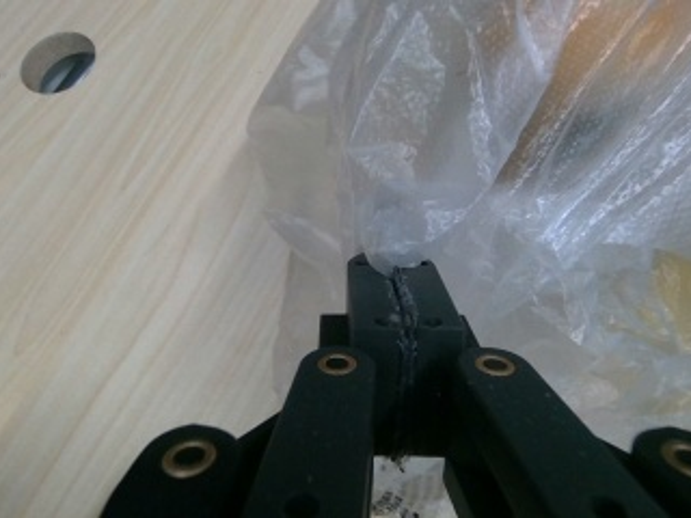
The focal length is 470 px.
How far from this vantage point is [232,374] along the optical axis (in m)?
0.22

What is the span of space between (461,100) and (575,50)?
0.095ft

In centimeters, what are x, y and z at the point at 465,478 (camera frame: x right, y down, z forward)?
(1.8, 3.3, 7.0)

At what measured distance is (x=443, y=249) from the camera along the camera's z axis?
0.11m

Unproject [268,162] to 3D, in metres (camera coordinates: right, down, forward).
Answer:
(-0.041, -0.051, 0.248)

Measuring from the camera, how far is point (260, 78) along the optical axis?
0.28 meters

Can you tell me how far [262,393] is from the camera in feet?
0.72

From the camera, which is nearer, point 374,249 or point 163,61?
point 374,249

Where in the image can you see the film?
(450, 139)

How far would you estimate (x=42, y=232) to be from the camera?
0.26 m

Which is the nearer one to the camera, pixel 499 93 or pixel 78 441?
pixel 499 93

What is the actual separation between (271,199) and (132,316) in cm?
9.2

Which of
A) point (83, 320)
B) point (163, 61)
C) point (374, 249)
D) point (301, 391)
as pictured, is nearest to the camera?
point (301, 391)

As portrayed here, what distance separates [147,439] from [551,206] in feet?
0.65

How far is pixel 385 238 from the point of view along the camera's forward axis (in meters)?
0.11

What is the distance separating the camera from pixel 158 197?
259mm

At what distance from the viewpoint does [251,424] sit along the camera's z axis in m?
0.21

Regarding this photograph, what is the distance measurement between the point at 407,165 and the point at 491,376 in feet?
0.20
